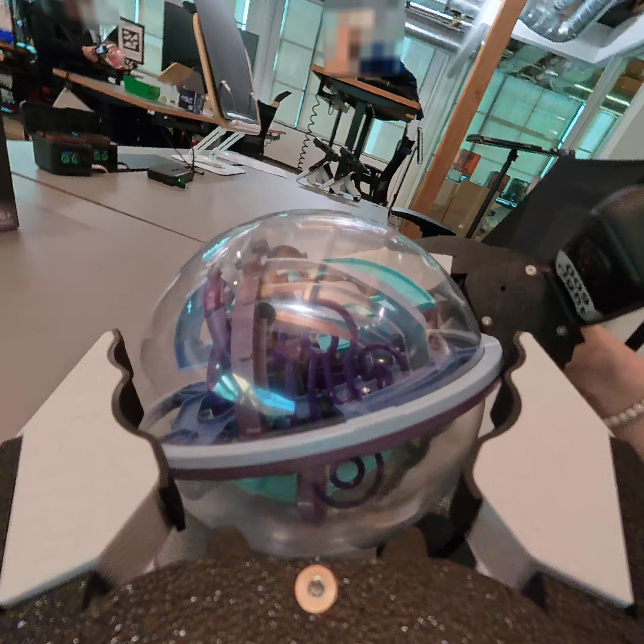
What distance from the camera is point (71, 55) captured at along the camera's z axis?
2.88m

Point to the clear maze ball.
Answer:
(317,367)

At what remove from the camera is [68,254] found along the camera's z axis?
1.214 feet

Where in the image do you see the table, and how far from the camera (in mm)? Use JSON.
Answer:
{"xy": [18, 296], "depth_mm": 284}

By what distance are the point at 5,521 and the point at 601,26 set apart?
5.84 m

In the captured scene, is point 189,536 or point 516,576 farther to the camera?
point 189,536

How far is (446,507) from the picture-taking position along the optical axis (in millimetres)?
222

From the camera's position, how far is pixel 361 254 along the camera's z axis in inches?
5.41

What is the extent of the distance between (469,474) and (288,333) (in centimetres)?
6.8

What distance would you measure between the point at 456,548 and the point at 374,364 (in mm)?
175

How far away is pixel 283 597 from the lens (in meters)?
0.05

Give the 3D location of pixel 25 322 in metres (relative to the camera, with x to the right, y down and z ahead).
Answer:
(-0.224, 0.001, 0.260)

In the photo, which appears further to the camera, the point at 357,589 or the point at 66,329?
the point at 66,329

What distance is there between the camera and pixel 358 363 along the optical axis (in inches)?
4.49

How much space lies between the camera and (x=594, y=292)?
0.552ft

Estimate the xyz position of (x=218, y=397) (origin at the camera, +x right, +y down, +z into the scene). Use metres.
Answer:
(-0.033, 0.024, 0.108)

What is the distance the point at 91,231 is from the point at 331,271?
0.43 m

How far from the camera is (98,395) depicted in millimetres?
89
